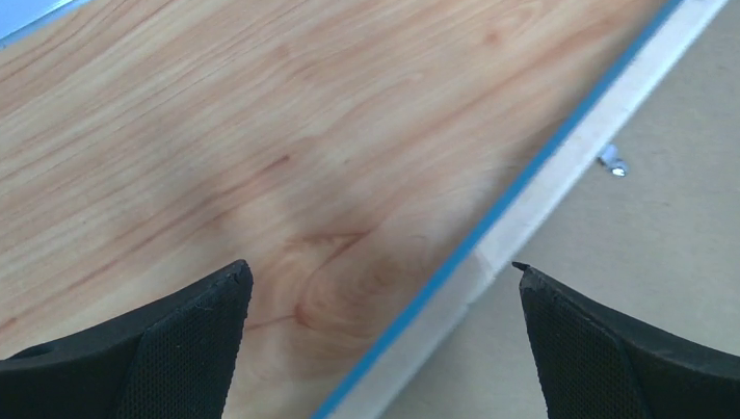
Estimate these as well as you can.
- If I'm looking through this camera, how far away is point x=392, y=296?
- 188 millimetres
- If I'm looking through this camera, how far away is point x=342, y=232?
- 187 millimetres
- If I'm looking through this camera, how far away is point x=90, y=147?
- 182 millimetres
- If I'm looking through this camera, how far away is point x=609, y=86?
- 178 millimetres
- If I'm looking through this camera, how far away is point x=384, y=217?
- 188 millimetres
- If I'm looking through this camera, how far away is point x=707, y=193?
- 190 millimetres
